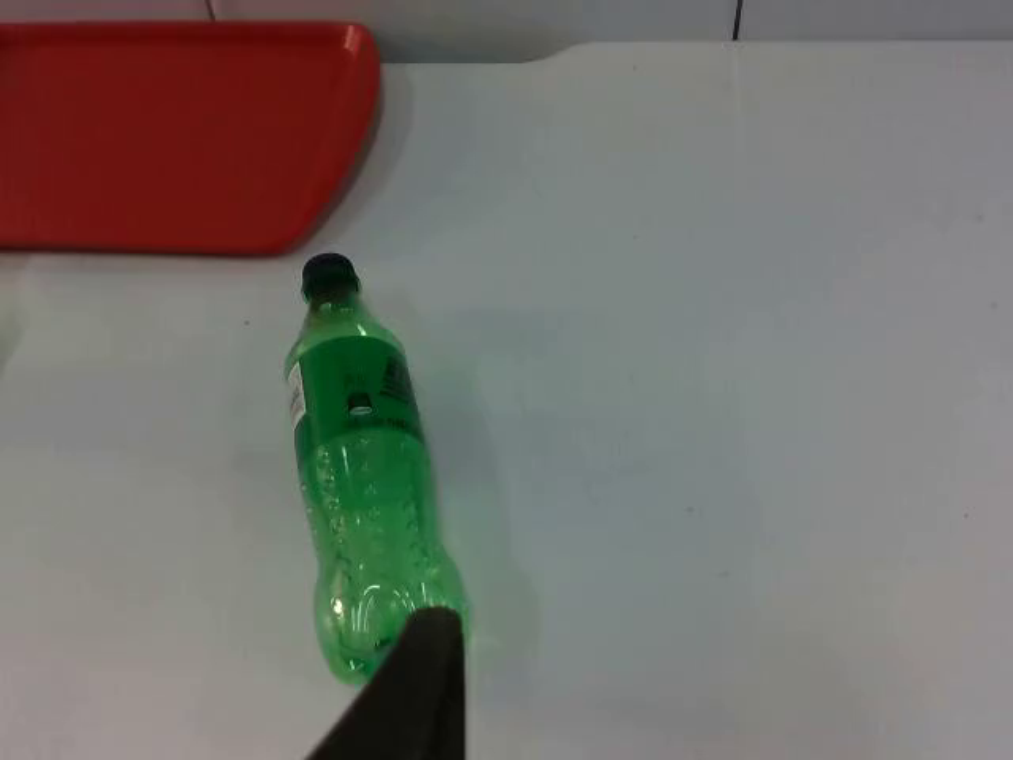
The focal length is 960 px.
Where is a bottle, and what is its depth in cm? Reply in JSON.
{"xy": [385, 562], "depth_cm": 37.1}
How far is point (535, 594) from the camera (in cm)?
43.7
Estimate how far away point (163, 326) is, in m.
0.56
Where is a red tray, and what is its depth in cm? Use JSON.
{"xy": [192, 138], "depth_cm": 67.6}
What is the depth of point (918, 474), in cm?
46.9
